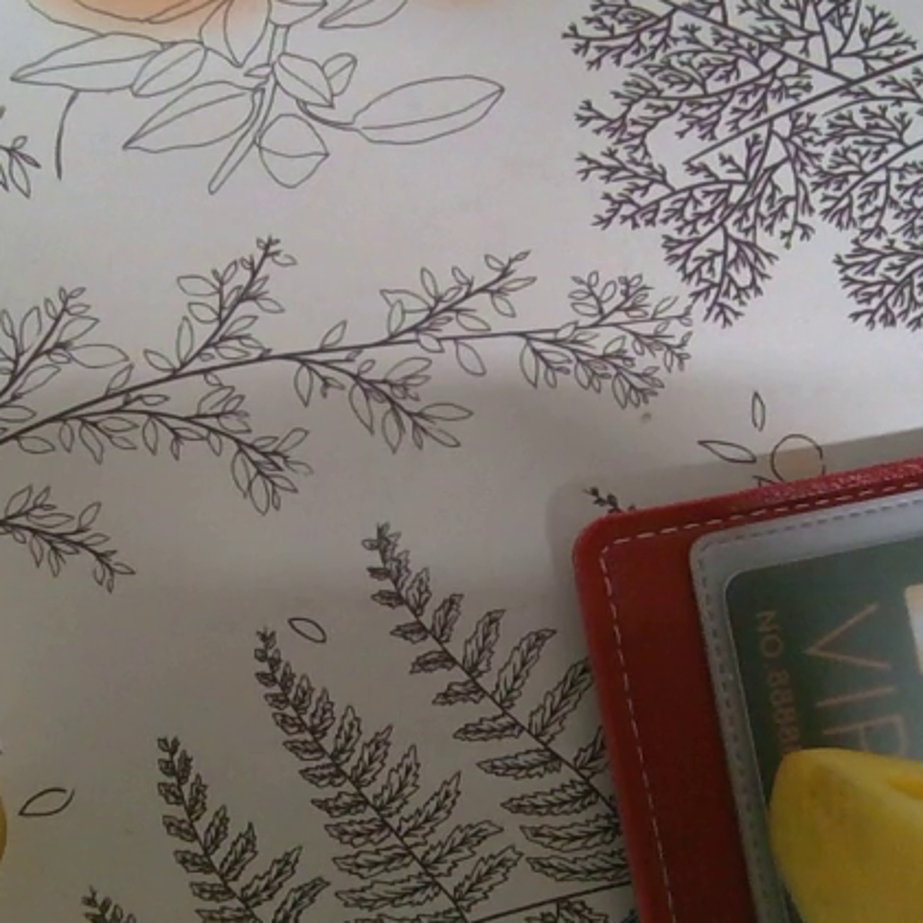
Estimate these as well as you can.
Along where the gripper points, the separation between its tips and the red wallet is 2 cm.
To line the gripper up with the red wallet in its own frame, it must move 2 cm up.
